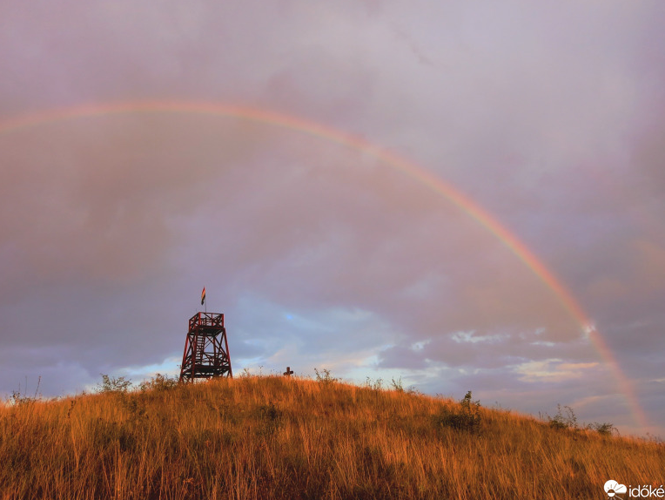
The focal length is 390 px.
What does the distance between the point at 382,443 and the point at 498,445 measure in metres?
3.79

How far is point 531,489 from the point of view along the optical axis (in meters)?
5.18

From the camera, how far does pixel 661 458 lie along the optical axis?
10285 millimetres

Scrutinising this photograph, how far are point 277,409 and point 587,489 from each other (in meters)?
7.16

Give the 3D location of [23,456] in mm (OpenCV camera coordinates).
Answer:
(-4512, 3042, 5639)

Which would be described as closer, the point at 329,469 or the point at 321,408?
the point at 329,469

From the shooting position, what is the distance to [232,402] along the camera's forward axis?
12.0m

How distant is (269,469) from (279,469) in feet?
0.47

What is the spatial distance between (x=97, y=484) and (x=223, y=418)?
14.0 feet

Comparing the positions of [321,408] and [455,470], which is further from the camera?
[321,408]

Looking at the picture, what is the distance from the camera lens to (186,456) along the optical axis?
6.01 meters

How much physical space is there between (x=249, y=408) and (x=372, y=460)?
5.22 meters

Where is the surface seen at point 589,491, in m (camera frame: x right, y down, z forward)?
(3.86, 3.67, 5.74)

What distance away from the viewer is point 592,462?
7.49 m

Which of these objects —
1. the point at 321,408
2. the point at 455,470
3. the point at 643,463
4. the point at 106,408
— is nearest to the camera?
the point at 455,470

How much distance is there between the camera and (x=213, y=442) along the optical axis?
6.58m

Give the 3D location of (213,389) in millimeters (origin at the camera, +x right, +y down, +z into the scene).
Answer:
(-4594, 5509, 14909)

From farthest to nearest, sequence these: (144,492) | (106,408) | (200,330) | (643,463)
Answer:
(200,330) → (106,408) → (643,463) → (144,492)

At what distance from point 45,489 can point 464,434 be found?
8.82 m

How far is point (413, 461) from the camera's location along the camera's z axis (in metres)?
6.22

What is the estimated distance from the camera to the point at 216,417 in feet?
28.9

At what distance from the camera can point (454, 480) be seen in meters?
5.28
